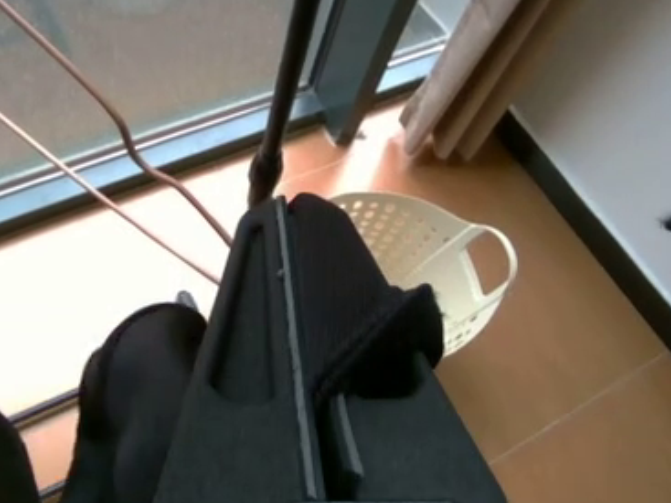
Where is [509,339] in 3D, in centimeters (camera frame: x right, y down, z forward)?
(44.6, 23.1, 165.9)

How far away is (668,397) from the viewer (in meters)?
1.64

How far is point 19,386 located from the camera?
1.25 m

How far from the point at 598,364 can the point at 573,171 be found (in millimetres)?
570

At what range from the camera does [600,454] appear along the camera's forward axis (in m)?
1.52

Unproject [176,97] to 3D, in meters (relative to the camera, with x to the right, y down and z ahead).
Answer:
(-0.404, -0.388, 1.448)

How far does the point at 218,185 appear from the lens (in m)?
1.61

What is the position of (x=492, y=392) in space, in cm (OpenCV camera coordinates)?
(38.2, 35.1, 156.6)

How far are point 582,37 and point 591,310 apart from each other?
738 millimetres

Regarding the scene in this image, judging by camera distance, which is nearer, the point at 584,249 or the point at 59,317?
the point at 59,317

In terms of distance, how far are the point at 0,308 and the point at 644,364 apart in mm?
1645

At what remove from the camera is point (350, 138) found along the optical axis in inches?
71.94

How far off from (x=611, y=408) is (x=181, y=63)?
135.4cm

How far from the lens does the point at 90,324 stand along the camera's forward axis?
1360 mm

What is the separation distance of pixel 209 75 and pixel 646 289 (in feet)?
4.31

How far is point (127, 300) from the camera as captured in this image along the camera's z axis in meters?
1.41

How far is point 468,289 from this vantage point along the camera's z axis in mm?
1402

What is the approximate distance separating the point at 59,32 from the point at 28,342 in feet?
2.31

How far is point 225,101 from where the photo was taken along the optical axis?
1569 mm
